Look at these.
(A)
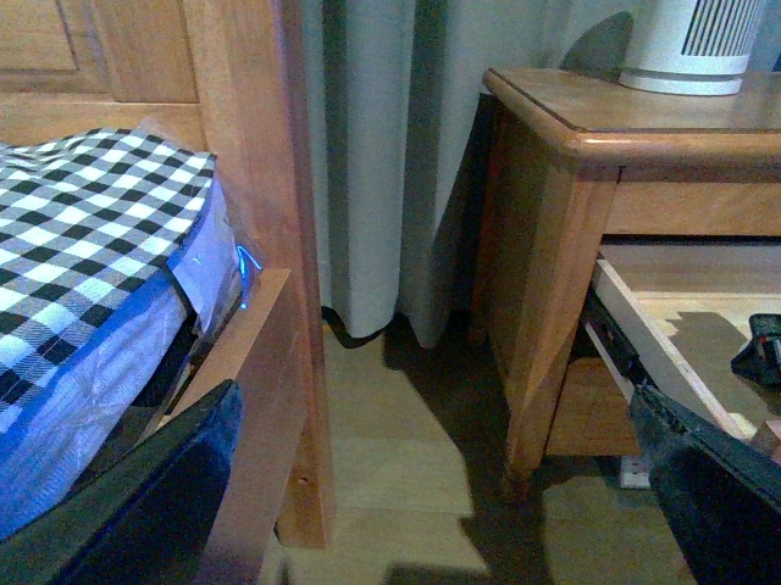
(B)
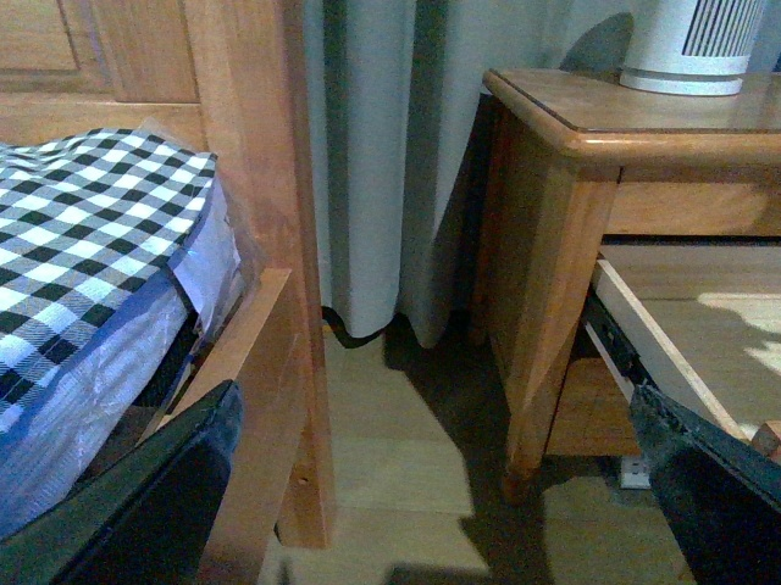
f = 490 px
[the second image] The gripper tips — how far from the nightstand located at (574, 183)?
345 millimetres
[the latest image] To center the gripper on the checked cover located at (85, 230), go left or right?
Left
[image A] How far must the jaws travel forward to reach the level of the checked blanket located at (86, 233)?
146 millimetres
